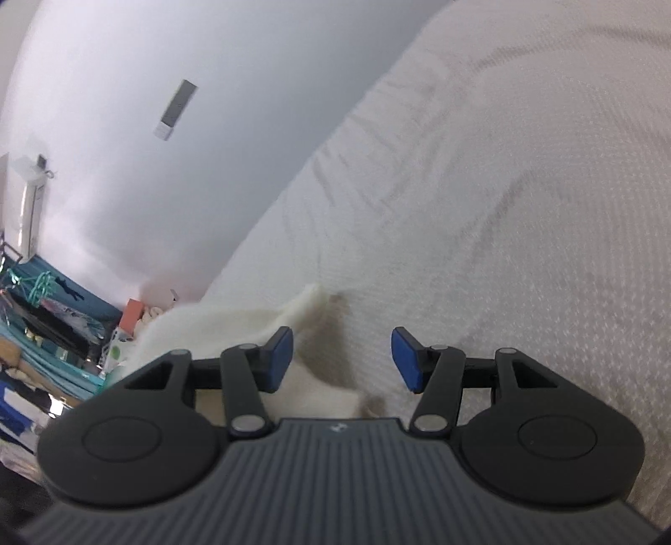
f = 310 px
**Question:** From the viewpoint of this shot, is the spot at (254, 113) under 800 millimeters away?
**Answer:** Nope

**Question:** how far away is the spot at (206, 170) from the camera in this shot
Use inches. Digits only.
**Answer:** 60.7

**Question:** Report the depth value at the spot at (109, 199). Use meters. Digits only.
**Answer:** 1.517

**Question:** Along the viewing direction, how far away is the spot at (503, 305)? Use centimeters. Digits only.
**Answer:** 15.8

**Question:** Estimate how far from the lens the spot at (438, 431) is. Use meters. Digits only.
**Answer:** 0.054

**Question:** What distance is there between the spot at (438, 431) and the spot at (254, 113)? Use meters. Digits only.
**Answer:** 1.629

